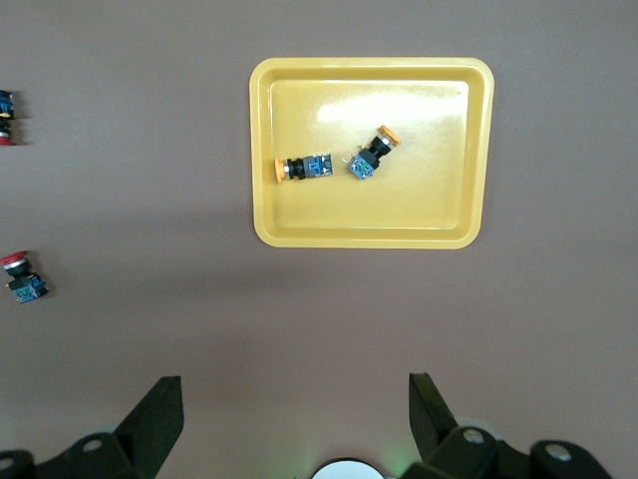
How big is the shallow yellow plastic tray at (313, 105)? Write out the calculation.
Physical span: about 33.1 cm
Opposite edges: (252, 153), (486, 153)
Span in the image = 486 - 252 = 234 px
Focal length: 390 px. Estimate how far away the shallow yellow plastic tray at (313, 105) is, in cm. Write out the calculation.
Distance = focal length * physical span / span in the image = 390 * 33.1 / 234 = 55.2 cm
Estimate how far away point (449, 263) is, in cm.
60.2
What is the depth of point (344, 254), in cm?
60.6
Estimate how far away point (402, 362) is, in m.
0.645
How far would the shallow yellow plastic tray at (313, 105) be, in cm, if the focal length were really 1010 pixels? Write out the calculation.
Distance = focal length * physical span / span in the image = 1010 * 33.1 / 234 = 142.9 cm
